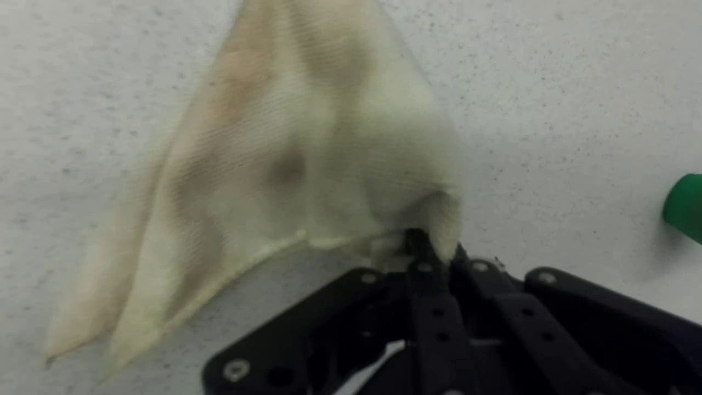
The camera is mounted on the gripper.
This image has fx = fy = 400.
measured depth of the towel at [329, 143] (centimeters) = 17.3
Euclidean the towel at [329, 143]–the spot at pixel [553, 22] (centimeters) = 17.3
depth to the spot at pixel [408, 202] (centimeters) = 16.5
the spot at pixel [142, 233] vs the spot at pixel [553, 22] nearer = spot at pixel [142, 233]
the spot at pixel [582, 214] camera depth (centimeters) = 33.6
